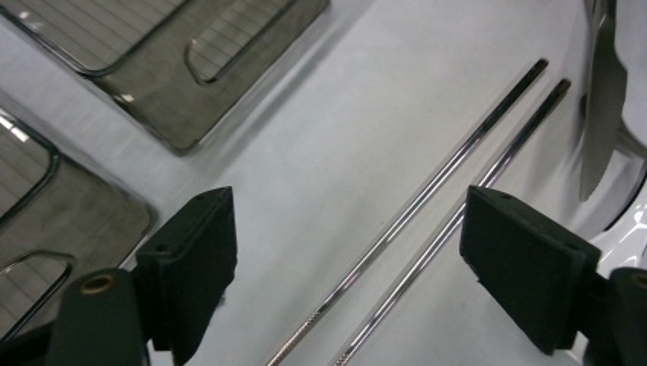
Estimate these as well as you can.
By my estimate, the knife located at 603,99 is 17.9 centimeters from the camera.
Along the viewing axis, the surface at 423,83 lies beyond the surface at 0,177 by 9.6 centimeters.
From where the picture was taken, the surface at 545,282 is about 7.0 centimeters away.
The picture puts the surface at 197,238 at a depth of 7.2 centimeters.
